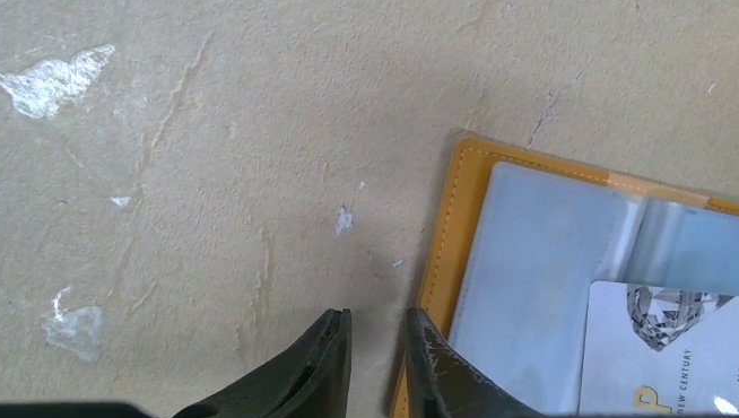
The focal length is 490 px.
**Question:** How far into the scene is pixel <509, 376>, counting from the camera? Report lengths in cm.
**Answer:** Approximately 16.2 centimeters.

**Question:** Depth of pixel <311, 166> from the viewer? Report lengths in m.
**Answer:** 0.150 meters from the camera.

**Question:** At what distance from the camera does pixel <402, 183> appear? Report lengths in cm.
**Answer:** Looks like 15.5 centimeters.

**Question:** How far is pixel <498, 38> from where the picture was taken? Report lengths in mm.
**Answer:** About 152 millimeters from the camera.

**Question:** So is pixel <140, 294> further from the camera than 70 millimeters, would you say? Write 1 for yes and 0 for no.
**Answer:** 1

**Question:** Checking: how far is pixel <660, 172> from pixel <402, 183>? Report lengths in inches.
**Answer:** Estimated: 3.8 inches.

